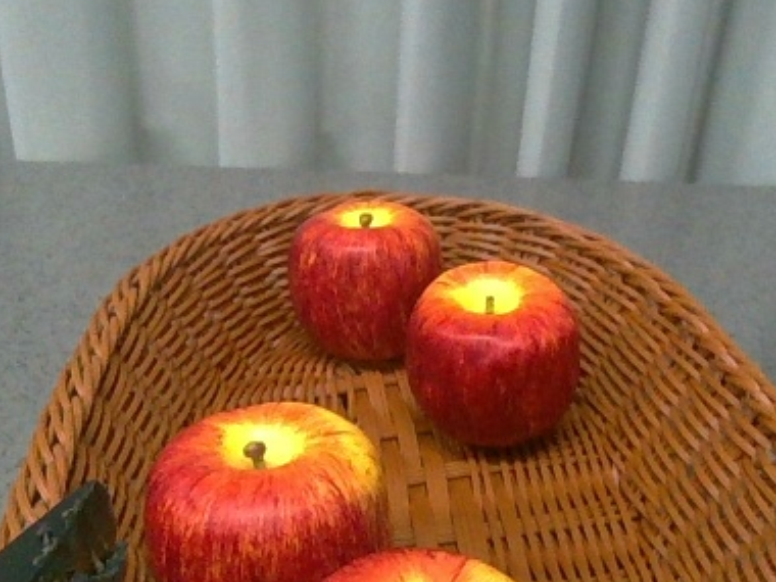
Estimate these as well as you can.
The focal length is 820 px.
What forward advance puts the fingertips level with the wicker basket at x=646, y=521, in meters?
~0.140m.
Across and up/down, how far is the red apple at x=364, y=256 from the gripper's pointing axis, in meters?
0.009m to the left, then 0.081m down.
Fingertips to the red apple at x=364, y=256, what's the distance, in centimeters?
~24.9cm.
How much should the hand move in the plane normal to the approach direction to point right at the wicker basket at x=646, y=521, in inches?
3.6in to the right, then 5.6in down.
